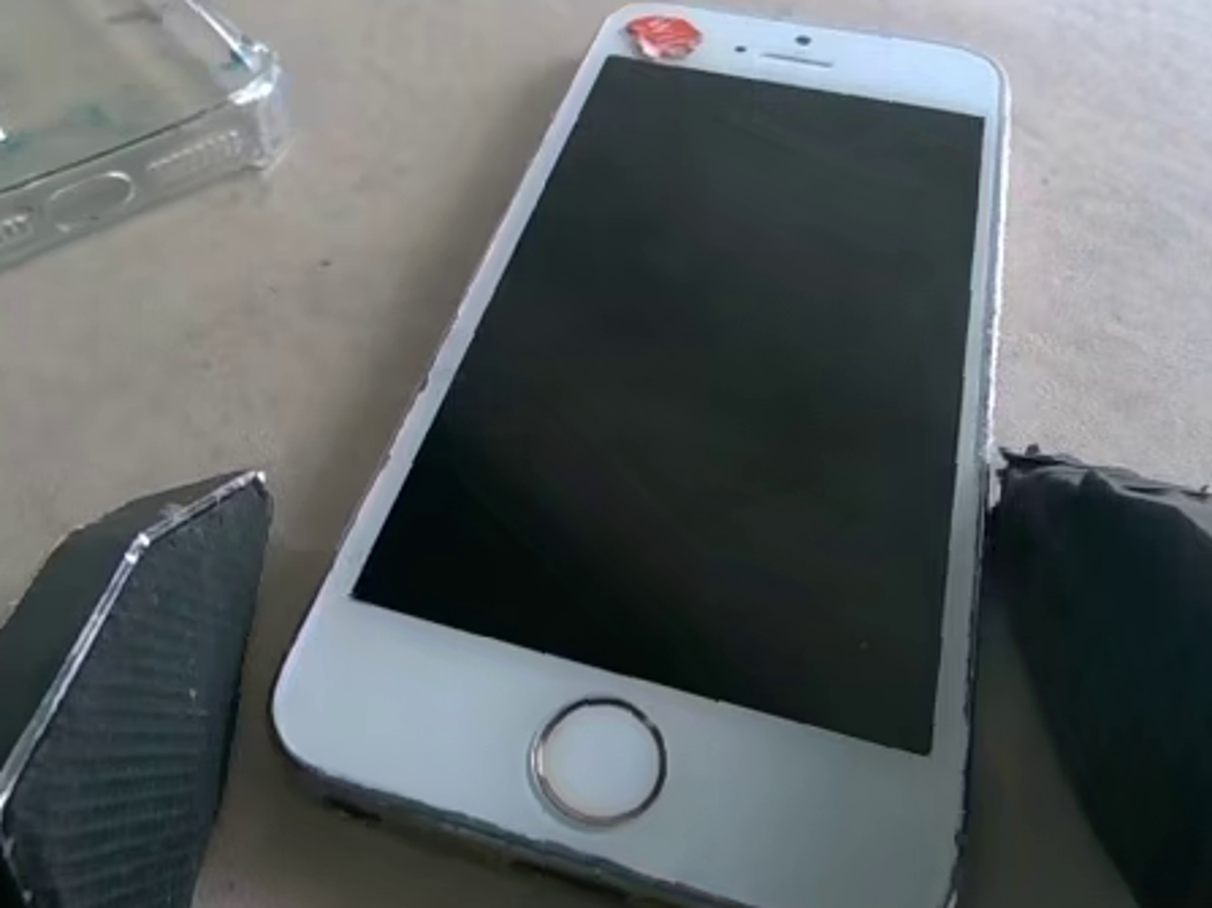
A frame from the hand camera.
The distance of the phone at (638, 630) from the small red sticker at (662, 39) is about 8 centimeters.
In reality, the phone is 5 centimeters wide.
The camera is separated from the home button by 8 centimeters.
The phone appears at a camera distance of 9 centimeters.
